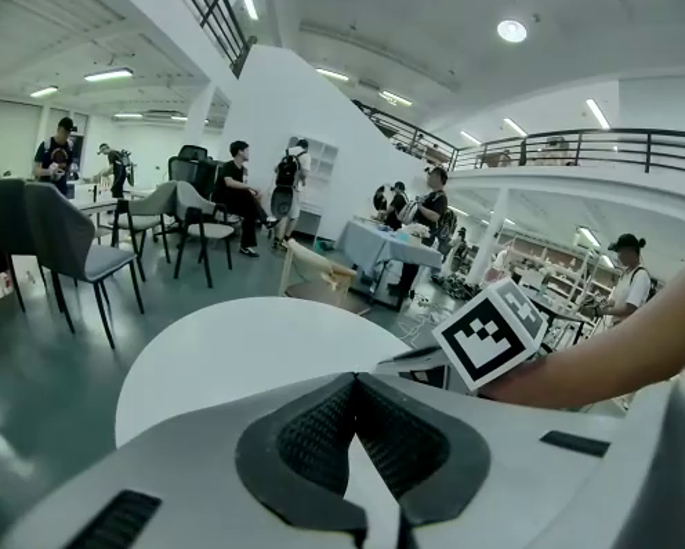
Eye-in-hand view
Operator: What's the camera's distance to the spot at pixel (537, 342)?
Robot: roughly 0.12 m
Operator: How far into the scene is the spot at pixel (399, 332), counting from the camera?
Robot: roughly 1.98 m
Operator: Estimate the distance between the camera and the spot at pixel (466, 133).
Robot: roughly 6.85 m
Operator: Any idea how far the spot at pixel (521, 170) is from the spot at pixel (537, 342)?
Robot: roughly 5.37 m
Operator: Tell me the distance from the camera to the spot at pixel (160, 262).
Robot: roughly 1.76 m
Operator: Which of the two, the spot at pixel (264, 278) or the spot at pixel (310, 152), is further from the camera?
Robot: the spot at pixel (310, 152)
